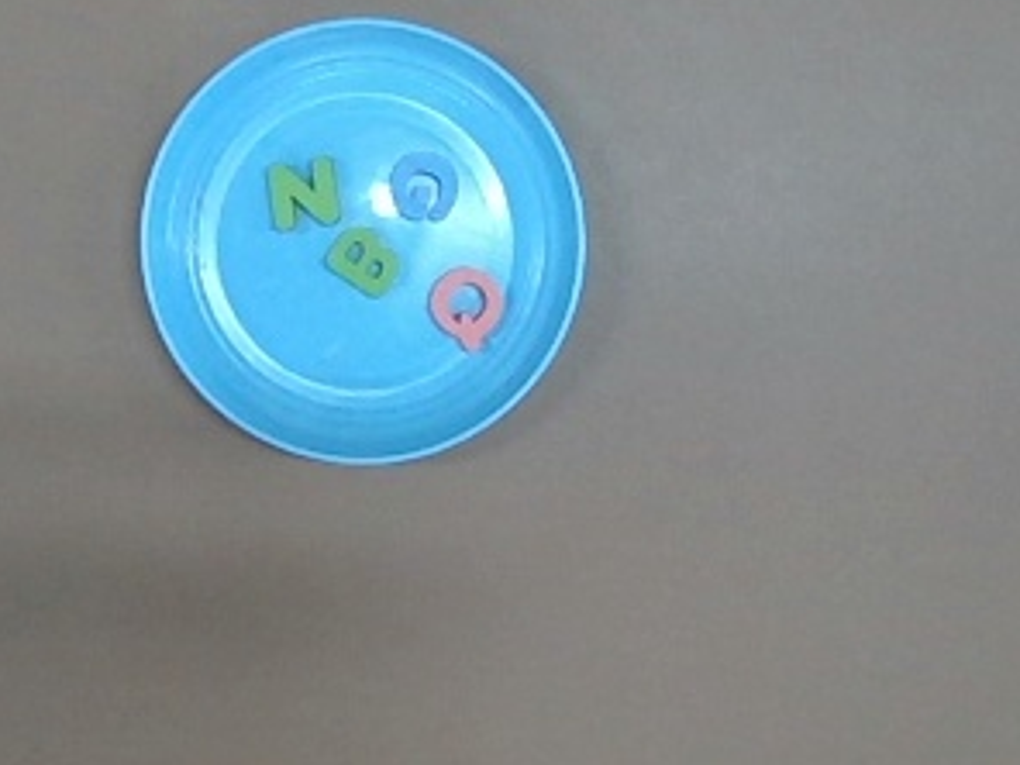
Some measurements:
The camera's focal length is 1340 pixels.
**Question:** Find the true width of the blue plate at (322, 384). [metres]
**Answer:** Probably around 0.201 metres.

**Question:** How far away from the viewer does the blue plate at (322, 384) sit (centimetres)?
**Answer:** 61.5 centimetres.

